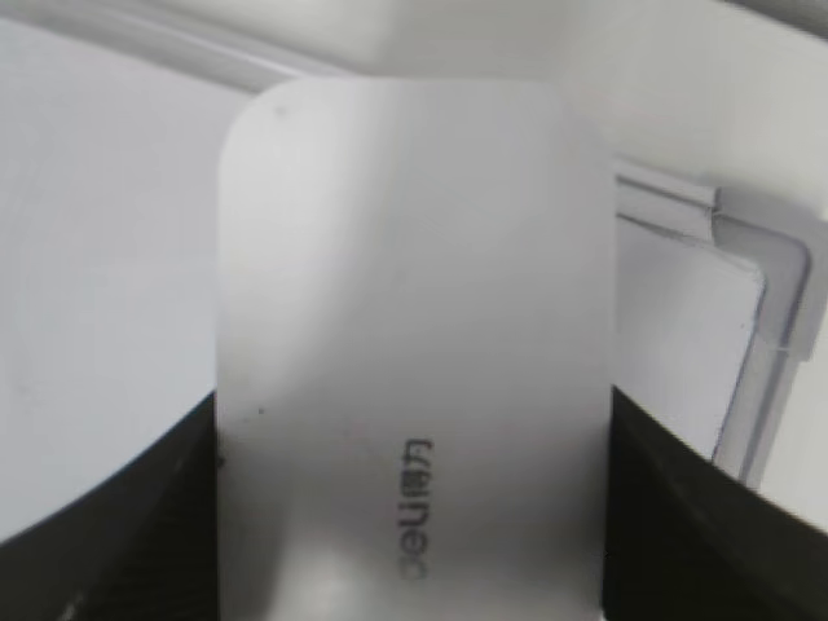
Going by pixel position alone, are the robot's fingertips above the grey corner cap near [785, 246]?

Nope

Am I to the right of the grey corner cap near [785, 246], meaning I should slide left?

Nope

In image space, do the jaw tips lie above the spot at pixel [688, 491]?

Yep

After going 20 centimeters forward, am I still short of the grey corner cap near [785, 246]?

Nope

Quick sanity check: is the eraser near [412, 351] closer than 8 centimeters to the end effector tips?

Yep

